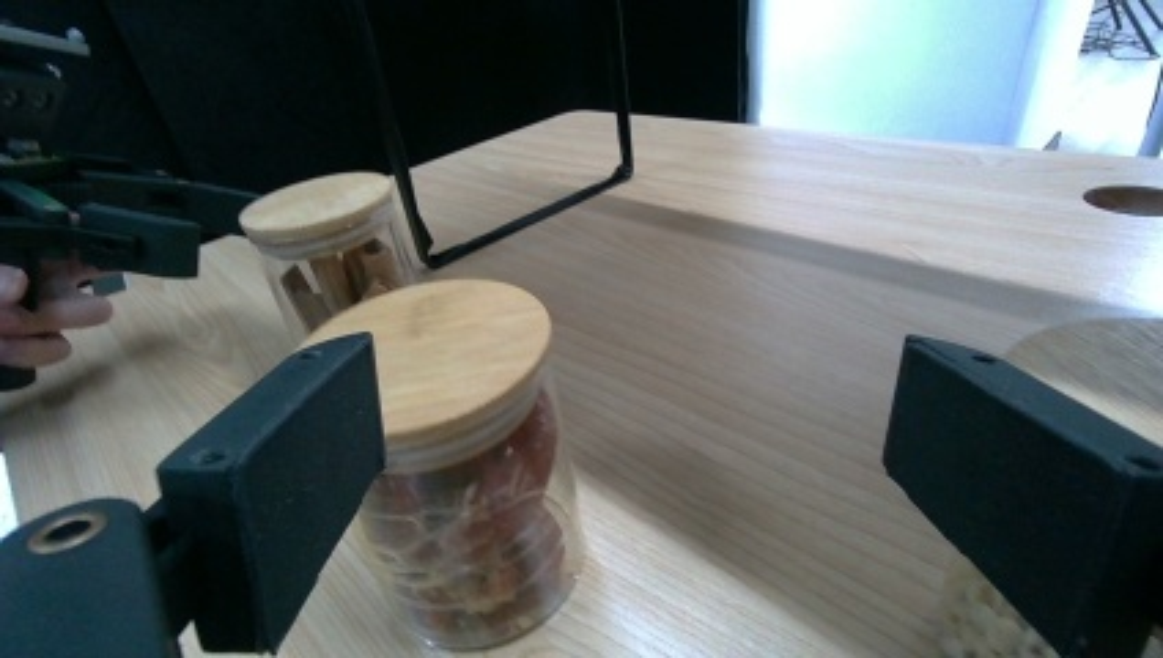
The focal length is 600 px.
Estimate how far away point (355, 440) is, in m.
0.087
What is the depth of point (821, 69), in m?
1.674
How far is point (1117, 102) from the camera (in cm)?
240.8
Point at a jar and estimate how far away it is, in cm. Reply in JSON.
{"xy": [322, 228], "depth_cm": 24.2}
